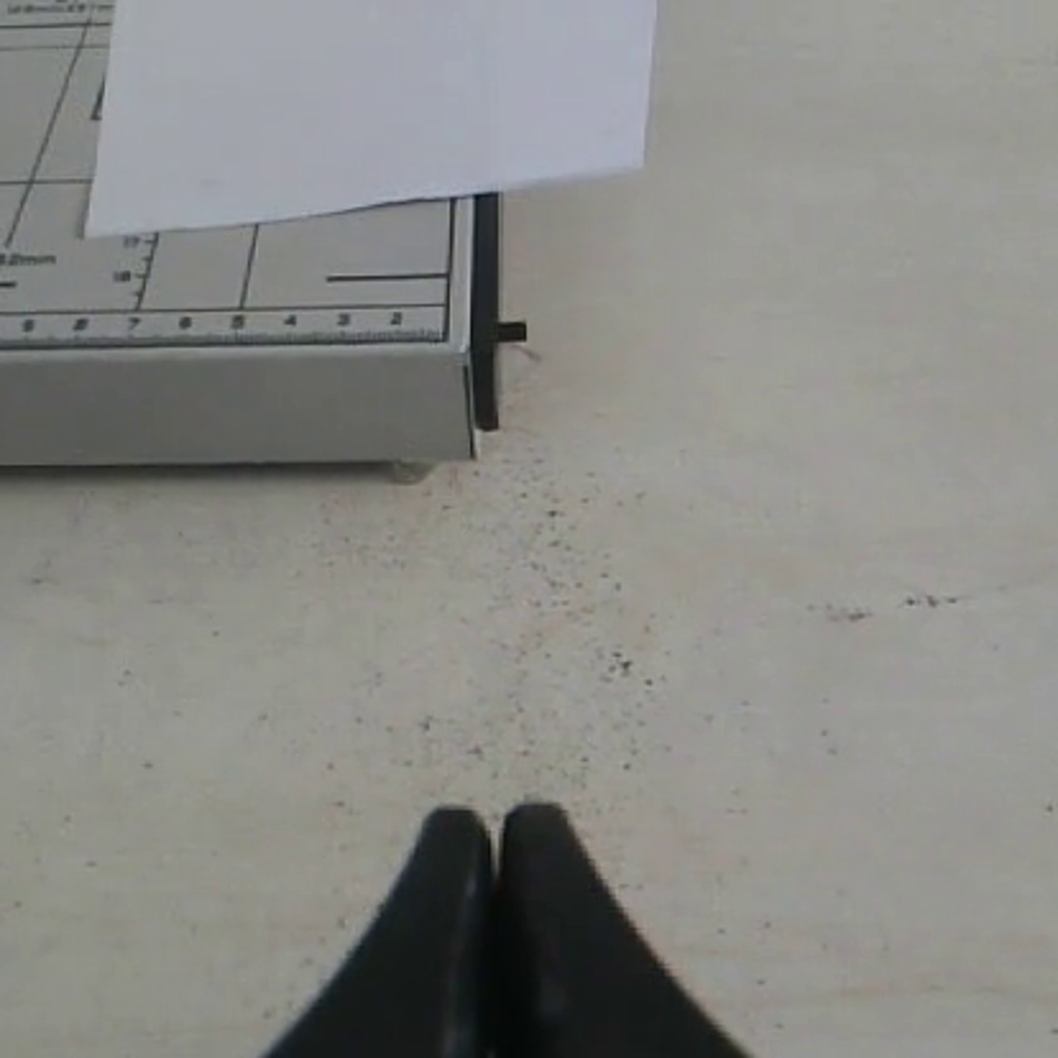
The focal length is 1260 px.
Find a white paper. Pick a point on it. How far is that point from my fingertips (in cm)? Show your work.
Where the fingertips would meet: pixel (496, 896), depth: about 12.0 cm
White paper: pixel (246, 108), depth: about 27.8 cm
Forward = object depth - fingertip depth = 27.8 - 12.0 = 15.8 cm
Right of the fingertips: about -5.6 cm
Down from the fingertips: about -13.2 cm
Distance = sqrt(forward^2 + right^2 + down^2) = sqrt(15.8^2 + (-5.6)^2 + (-13.2)^2) = 21.3 cm
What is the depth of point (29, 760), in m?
0.23
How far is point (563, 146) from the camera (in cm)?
26.6
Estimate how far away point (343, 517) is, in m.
0.26
